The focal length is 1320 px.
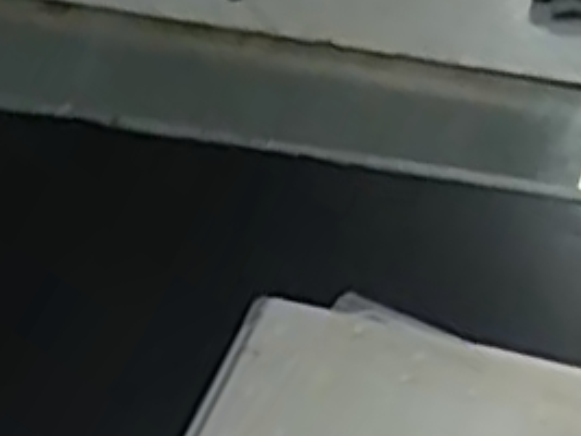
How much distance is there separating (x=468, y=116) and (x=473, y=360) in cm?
11.5

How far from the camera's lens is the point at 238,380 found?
0.362 metres

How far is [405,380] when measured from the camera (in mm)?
354

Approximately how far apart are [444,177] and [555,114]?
5.6 centimetres

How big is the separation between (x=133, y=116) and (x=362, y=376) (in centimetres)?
14.3

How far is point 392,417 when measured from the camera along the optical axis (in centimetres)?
34.7

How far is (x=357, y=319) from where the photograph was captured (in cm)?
37.2

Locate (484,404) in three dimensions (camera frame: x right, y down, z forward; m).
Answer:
(0.052, 0.050, 0.347)

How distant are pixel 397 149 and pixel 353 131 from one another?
18 millimetres

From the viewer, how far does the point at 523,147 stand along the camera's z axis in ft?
1.415

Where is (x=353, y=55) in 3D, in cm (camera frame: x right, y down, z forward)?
(2.3, -5.8, 47.3)

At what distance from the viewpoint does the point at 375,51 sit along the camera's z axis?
477 millimetres

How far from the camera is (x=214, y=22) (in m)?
0.494

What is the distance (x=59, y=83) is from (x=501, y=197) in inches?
6.35

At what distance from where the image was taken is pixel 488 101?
1.482 feet

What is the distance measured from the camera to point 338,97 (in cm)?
45.5

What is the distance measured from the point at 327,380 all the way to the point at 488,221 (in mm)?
88

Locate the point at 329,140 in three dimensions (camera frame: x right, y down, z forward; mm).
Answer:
(13, -25, 435)
